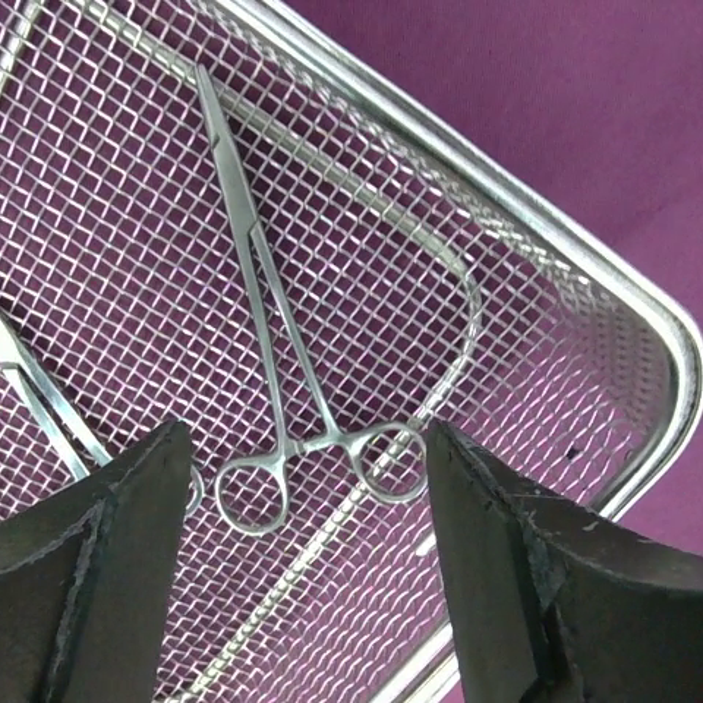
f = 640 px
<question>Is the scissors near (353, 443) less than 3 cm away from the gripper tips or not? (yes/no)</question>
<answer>No</answer>
